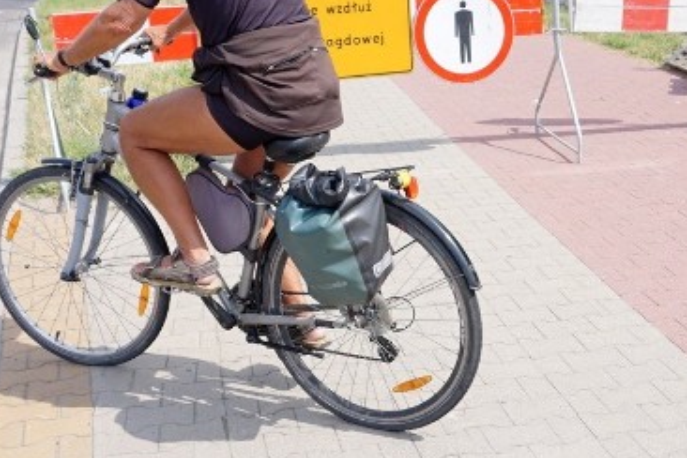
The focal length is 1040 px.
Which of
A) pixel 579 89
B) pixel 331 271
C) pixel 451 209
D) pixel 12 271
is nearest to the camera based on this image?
pixel 331 271

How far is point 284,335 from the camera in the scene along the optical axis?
391cm

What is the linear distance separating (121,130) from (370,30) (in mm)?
4049

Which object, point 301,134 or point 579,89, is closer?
point 301,134

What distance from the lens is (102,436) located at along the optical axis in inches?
153

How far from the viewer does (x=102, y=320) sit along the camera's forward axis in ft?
15.2

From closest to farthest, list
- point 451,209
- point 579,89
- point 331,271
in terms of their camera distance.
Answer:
1. point 331,271
2. point 451,209
3. point 579,89

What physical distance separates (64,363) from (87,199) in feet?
2.52

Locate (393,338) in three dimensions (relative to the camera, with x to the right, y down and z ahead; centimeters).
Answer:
(19, 41, 388)

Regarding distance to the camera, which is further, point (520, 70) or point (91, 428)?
point (520, 70)

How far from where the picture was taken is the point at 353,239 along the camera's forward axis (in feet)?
11.2

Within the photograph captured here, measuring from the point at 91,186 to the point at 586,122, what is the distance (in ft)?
18.7

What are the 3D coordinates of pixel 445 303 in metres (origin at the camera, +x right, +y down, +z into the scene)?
(0.35, 0.25, 3.55)

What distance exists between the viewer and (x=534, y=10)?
7949mm

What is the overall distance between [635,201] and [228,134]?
12.1ft

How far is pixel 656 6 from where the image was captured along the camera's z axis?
806cm

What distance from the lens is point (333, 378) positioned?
13.0 ft

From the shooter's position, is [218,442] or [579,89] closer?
[218,442]

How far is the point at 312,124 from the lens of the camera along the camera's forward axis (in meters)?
3.62

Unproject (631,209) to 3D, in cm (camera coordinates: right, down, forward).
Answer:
(179, -12, 637)

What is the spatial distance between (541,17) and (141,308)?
4781mm

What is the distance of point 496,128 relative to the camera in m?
8.88

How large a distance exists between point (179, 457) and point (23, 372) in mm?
1091
